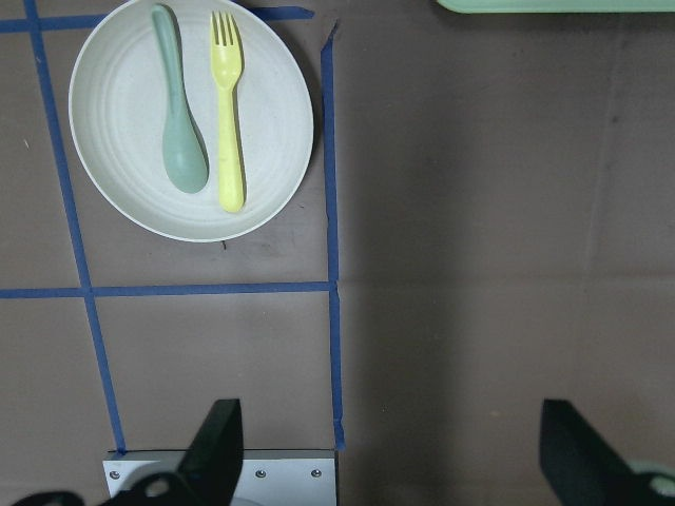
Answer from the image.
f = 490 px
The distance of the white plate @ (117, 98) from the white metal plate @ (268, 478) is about 40.9 centimetres.
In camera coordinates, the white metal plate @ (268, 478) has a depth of 53.4 centimetres.
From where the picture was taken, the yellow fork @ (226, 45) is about 40.2 centimetres away.
